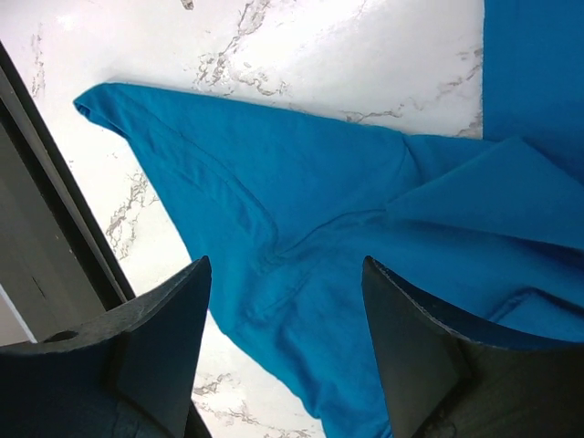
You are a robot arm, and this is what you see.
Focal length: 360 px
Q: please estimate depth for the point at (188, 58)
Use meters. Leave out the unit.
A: 0.185
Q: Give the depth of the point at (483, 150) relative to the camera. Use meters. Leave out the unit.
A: 0.143
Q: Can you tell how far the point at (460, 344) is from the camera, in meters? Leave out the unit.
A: 0.066
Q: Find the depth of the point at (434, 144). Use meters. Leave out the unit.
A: 0.151
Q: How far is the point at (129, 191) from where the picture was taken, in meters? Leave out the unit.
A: 0.234
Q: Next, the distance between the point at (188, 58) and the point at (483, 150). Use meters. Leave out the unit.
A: 0.149
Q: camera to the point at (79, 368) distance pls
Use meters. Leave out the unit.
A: 0.057
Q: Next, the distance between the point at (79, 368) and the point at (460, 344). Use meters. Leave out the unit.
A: 0.066
